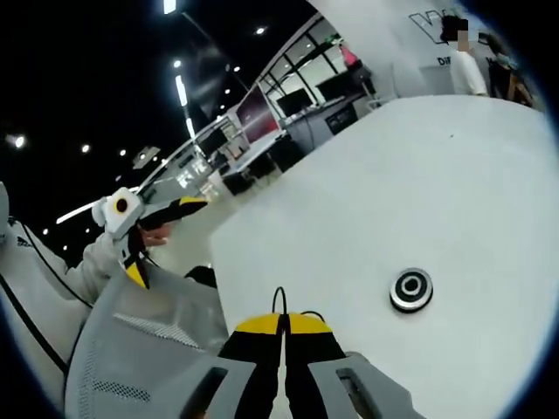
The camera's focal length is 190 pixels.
From this vantage point, how far off is point (x=228, y=107) in metres? Answer: 4.41 meters
Which is farther out, point (x=395, y=196) or point (x=437, y=264)? Answer: point (x=395, y=196)
Where along the depth axis is point (x=261, y=308), counting from the camera in metres? Answer: 0.23 meters
Report the depth value at point (x=323, y=133). In metres, please. Answer: 1.96 meters
Checking: how far is point (x=280, y=151) from my camera right now in metres? Answer: 2.78 meters
